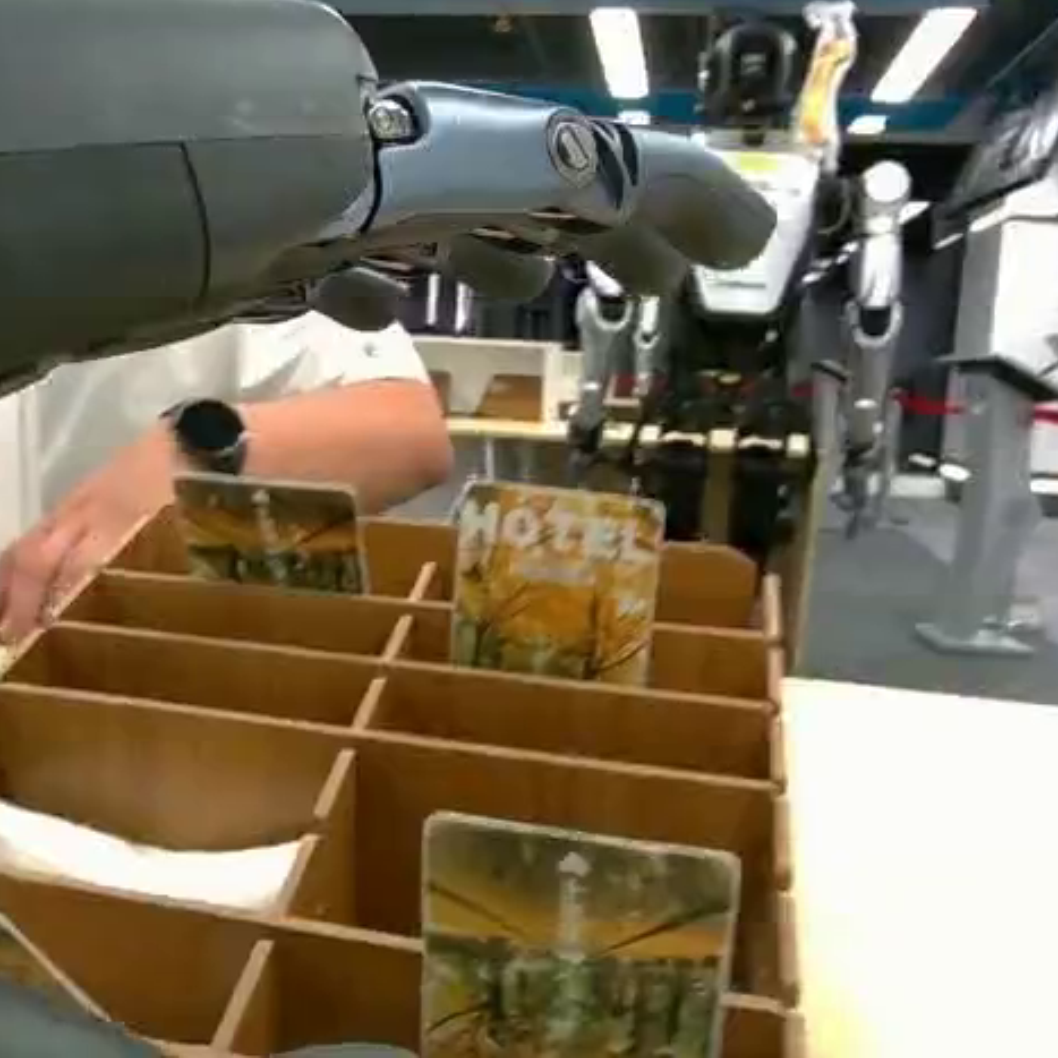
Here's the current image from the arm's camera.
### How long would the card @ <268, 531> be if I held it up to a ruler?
5.2 centimetres.

